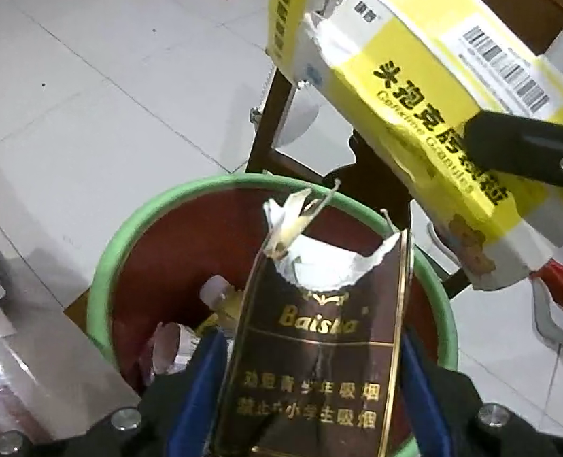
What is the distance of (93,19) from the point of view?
145.3 centimetres

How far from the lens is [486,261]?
13.3 cm

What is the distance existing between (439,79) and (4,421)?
205 mm

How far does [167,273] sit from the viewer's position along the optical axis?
0.34 meters

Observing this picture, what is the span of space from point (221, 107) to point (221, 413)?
132.7 cm

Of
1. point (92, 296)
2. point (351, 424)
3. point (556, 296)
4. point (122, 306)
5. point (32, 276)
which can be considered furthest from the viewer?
point (556, 296)

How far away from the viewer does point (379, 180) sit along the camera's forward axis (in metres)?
0.52

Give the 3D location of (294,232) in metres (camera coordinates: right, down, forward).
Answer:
(0.004, 0.001, 0.125)

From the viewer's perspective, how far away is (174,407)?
8.2 cm

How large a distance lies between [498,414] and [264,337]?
61mm

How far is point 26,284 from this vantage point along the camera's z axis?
7.23 inches

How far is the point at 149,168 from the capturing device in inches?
44.46

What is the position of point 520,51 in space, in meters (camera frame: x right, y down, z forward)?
(0.079, -0.060, 0.114)

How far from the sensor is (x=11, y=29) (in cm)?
131.9

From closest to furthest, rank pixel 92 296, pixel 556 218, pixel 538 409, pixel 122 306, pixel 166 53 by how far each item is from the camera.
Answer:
pixel 556 218 < pixel 92 296 < pixel 122 306 < pixel 538 409 < pixel 166 53

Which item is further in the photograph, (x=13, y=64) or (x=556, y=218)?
(x=13, y=64)

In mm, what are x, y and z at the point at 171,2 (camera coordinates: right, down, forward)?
(-507, -1006, 1636)

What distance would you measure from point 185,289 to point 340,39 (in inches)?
11.65

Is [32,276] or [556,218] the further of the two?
[32,276]

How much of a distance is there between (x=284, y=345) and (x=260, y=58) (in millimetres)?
1594

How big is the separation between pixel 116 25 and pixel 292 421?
1753 millimetres

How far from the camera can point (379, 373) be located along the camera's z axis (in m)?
0.10

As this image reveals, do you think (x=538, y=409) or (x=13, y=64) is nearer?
(x=538, y=409)
